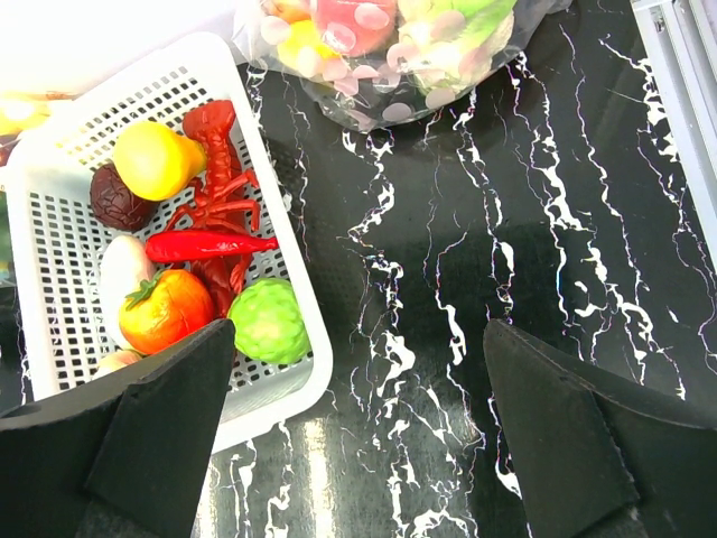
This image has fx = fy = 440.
- I want to know the distance between the gripper fingertips and the bag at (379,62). Answer in centimeters.
- 29.1 centimetres
